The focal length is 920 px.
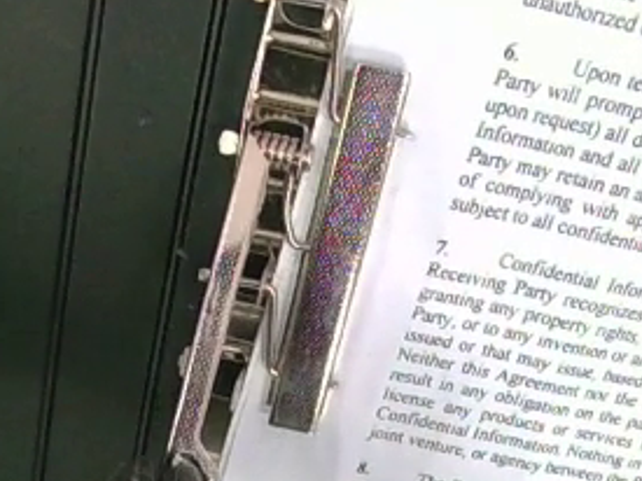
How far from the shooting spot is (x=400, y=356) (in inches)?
6.90

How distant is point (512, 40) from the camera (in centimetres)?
15.9

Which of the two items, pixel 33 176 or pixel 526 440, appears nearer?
pixel 33 176

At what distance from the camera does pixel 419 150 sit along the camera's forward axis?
0.16 meters

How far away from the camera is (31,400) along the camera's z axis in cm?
17.0

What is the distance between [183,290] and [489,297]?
0.185 feet

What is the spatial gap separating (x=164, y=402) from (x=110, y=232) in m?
0.04

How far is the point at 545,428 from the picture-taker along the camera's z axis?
0.18 meters

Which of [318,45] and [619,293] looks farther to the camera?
[619,293]

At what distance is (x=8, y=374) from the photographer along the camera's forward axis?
168 mm

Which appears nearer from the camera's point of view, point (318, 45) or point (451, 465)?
point (318, 45)

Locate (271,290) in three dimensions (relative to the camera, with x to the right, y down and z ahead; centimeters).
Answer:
(-0.9, 0.9, 16.5)

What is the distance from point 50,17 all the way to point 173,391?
2.79 inches

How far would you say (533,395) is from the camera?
18.1 centimetres

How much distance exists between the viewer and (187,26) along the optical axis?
0.15 m

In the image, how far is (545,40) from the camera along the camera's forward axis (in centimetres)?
16.0

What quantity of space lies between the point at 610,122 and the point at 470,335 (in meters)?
0.04

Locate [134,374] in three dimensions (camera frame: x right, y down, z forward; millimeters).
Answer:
(-36, 26, 171)

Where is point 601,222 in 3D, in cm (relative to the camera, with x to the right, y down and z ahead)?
(4.9, -0.2, 17.1)

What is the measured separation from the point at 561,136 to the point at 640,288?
0.03 meters

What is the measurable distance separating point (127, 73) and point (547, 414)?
10.3 cm
